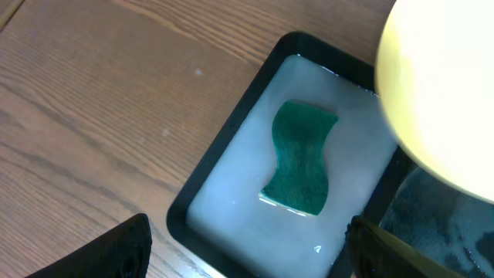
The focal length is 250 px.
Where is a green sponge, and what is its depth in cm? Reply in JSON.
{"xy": [296, 188], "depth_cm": 26.2}
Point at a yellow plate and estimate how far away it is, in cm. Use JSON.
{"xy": [434, 72], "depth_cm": 16.9}
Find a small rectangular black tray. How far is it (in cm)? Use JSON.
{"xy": [297, 42], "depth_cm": 29.7}
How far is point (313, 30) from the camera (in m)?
0.33
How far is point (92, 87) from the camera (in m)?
0.35
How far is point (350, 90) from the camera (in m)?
0.30
